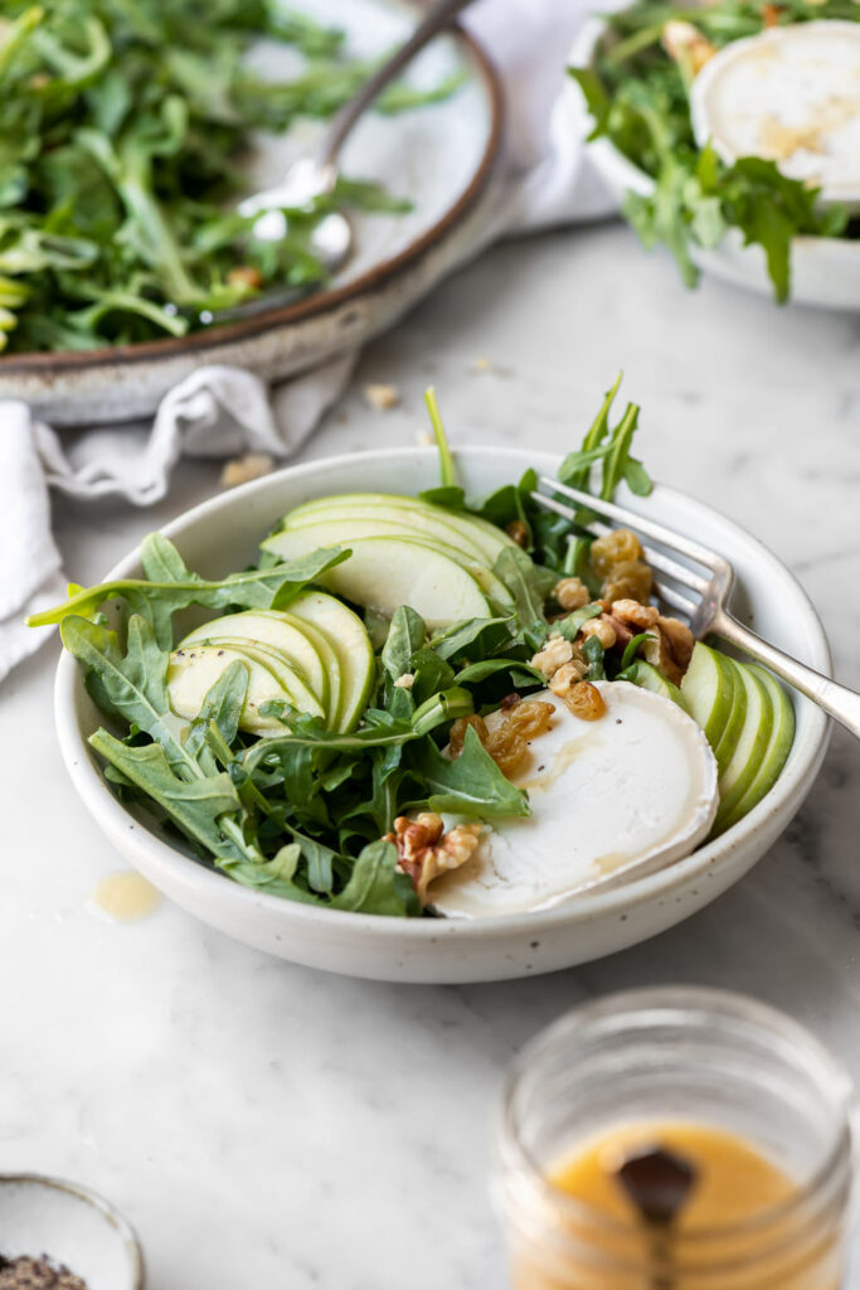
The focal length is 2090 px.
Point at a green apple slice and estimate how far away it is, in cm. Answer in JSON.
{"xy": [392, 528], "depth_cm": 57.5}
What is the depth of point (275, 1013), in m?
0.510
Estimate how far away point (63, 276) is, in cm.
73.0
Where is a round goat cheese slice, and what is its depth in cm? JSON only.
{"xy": [591, 808], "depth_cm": 48.6}
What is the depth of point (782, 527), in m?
0.667
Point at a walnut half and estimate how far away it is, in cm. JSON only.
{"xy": [431, 848], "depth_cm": 48.4}
